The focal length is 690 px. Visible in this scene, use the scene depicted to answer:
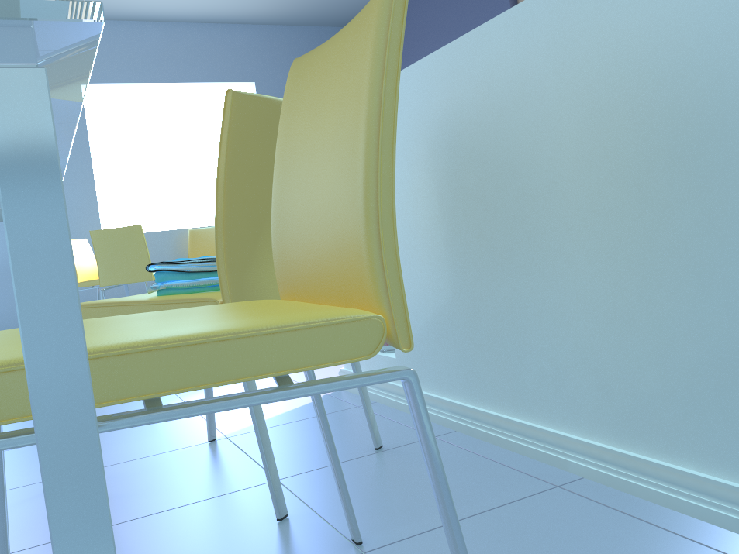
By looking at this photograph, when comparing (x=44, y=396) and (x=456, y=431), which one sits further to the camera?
(x=456, y=431)

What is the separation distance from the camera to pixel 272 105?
1157 millimetres

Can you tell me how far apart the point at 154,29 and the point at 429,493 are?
18.7 ft

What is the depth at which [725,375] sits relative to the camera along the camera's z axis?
0.89 meters

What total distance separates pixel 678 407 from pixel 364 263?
578 mm

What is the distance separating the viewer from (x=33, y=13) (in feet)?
1.23

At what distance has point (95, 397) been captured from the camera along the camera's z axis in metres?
0.52

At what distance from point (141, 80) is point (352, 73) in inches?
223

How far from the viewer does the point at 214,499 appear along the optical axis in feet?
4.12

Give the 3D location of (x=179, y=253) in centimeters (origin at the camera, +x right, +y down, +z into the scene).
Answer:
(-165, -20, 599)

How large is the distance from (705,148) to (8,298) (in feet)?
18.4

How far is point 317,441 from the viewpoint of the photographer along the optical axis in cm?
155

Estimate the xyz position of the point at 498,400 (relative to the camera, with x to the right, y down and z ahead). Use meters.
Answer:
(0.26, 0.25, 1.36)

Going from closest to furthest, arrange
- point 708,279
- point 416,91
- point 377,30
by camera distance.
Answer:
point 377,30, point 708,279, point 416,91

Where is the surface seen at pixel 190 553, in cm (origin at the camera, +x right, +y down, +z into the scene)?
(-27, 42, 104)

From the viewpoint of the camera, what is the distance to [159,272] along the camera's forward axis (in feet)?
4.16

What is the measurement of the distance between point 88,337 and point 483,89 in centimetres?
88

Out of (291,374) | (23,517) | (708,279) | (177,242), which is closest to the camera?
(708,279)

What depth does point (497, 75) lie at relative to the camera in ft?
4.03

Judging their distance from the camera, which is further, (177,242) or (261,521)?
(177,242)

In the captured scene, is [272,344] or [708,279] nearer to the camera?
[272,344]

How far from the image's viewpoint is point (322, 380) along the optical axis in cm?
62

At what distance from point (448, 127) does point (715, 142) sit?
611 mm
